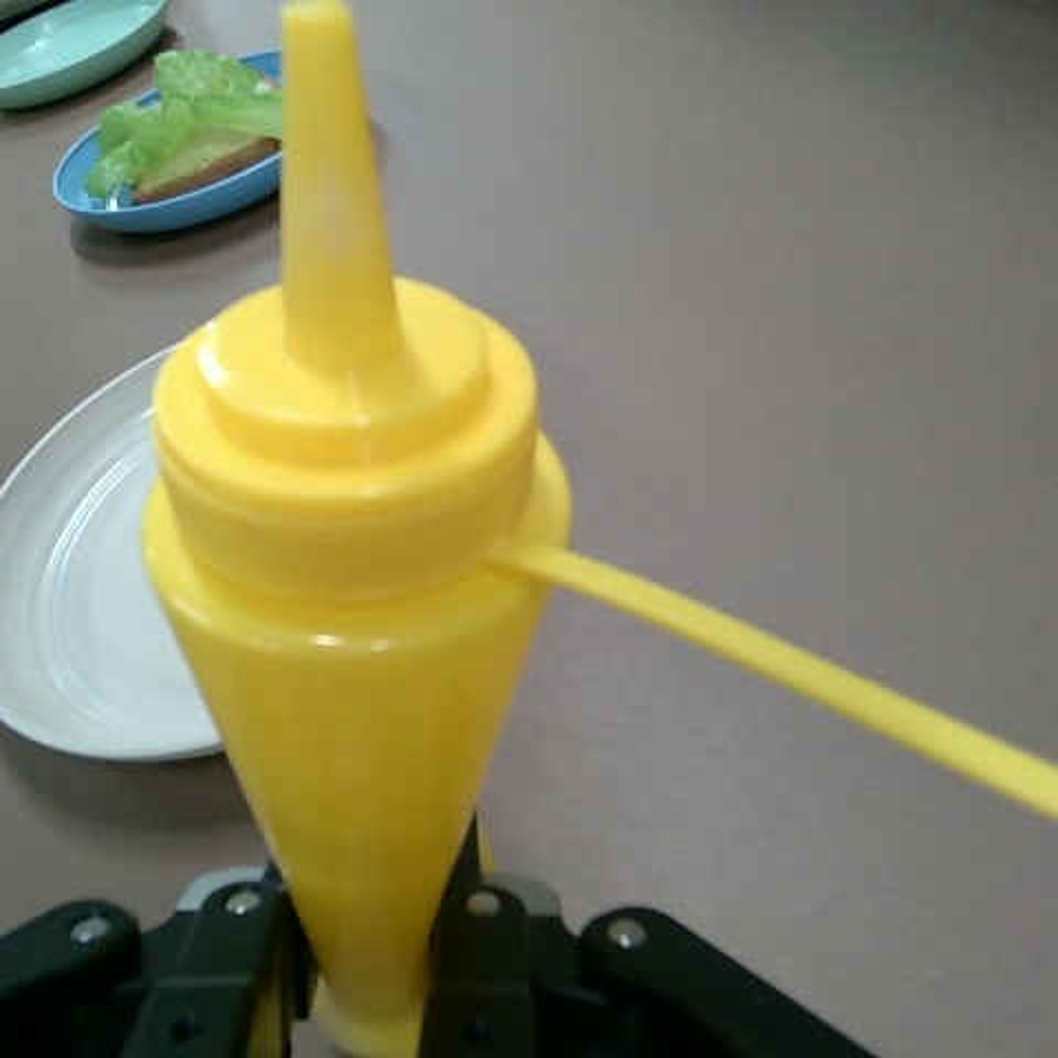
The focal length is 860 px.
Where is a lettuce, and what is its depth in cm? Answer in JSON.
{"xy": [212, 89], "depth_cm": 50.6}
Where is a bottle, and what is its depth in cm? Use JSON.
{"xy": [355, 450], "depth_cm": 6.3}
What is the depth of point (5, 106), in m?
0.708
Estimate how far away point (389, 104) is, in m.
0.535
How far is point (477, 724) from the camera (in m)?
0.080
